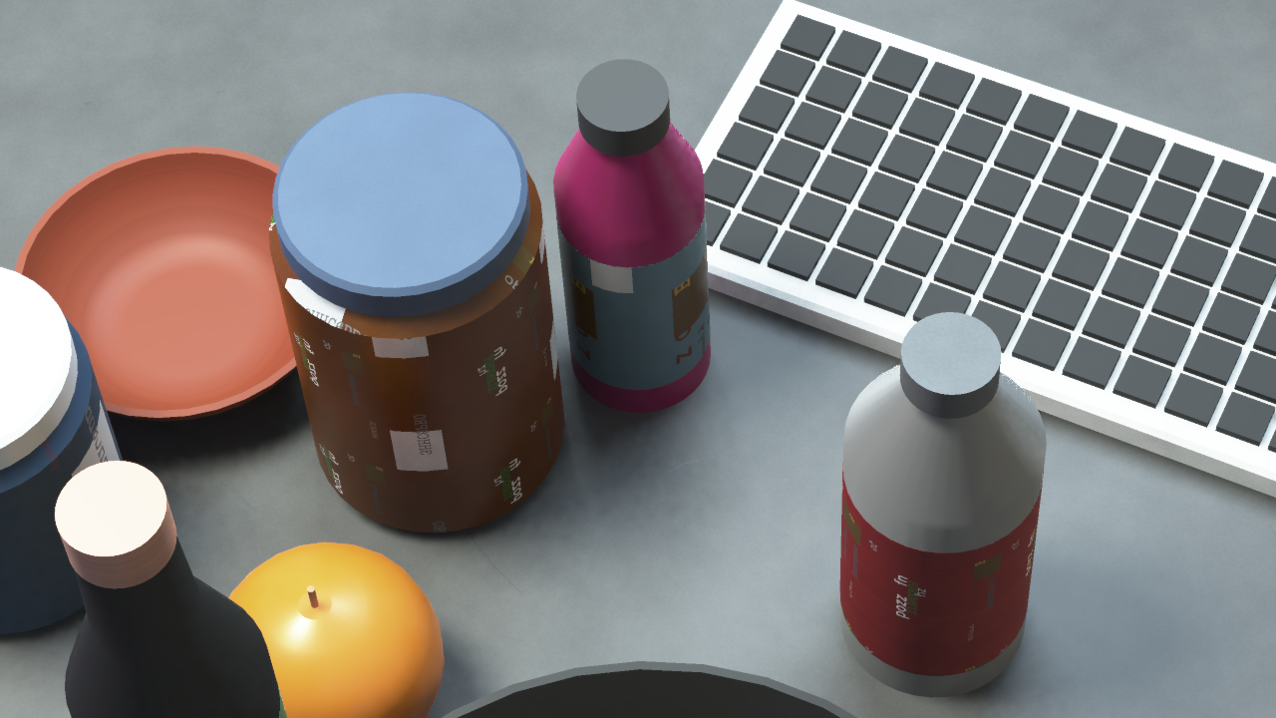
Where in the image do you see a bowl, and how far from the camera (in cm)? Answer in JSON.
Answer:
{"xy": [168, 280], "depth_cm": 117.8}

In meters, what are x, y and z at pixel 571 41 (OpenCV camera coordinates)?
(-0.026, -0.123, 1.239)

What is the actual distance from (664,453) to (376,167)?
170 mm

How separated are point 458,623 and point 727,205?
7.53 inches

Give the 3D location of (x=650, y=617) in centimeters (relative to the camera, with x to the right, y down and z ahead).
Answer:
(0.4, 8.9, 109.5)

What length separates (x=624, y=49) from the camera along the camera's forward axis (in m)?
1.24

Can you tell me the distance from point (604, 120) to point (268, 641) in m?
0.20

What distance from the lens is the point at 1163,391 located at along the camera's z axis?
112.1 cm

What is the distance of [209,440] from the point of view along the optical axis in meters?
1.14

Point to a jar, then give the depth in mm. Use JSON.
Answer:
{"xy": [419, 310], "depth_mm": 1006}

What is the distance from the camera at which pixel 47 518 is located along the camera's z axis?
1.05 meters

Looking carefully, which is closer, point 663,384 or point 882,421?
point 882,421

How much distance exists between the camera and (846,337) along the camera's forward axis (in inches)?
45.38

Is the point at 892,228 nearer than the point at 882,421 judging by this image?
No

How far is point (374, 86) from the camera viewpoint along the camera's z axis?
1.23 metres

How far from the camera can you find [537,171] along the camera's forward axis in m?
1.21

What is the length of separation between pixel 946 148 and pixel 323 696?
33.0 cm

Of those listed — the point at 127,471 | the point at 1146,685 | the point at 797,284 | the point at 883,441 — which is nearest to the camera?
the point at 127,471

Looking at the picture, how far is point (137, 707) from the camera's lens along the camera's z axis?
90.2cm
